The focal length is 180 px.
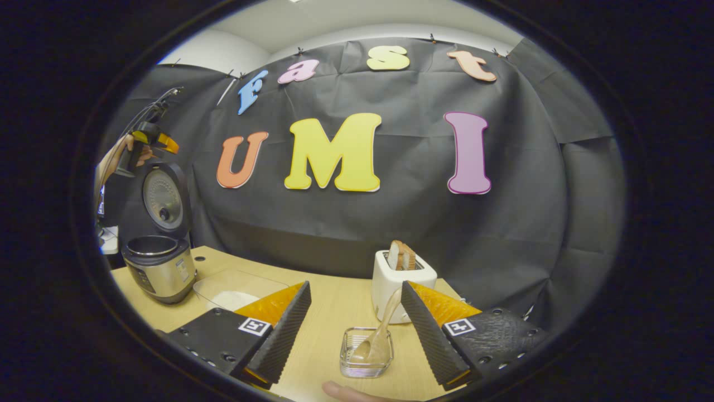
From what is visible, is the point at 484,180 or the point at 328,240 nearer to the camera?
the point at 484,180

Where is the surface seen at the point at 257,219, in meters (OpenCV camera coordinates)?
(-0.388, 0.007, 0.674)

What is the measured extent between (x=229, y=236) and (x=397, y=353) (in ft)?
2.822

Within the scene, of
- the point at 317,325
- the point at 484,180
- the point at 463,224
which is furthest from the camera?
the point at 463,224

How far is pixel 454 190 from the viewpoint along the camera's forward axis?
471 mm

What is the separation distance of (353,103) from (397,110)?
173 millimetres

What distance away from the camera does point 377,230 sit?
0.566m

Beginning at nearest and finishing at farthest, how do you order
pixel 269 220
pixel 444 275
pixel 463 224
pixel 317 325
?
pixel 317 325 < pixel 463 224 < pixel 444 275 < pixel 269 220

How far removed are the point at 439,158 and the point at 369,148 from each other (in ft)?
0.726

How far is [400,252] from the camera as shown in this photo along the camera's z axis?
1.382ft

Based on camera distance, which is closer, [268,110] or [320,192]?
[320,192]

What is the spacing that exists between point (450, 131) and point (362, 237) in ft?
1.570

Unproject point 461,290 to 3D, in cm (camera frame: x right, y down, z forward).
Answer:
(38.4, 29.0, 52.2)

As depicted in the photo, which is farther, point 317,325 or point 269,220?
point 269,220

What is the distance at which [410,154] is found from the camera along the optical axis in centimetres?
51.0

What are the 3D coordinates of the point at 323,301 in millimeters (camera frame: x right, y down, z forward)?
(-84, 269, 464)

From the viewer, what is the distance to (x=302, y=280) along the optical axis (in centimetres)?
59.0

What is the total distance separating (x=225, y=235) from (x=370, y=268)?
28.05 inches

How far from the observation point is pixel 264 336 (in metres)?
0.060

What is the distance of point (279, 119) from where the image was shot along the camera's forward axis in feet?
2.180

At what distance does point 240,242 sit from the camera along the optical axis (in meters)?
0.716

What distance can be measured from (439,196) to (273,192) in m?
0.588

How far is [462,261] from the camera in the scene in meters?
0.526
